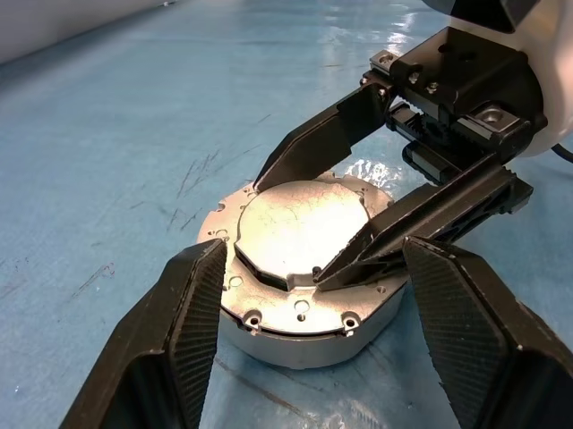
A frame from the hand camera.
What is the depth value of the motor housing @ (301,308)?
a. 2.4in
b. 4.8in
b. 4.8in
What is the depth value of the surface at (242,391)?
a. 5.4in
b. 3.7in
a. 5.4in
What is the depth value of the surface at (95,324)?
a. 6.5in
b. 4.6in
a. 6.5in
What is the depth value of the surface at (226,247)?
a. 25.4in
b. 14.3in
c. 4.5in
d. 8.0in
c. 4.5in
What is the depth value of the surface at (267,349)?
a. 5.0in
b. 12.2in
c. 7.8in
a. 5.0in
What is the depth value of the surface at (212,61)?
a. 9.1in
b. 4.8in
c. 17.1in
c. 17.1in
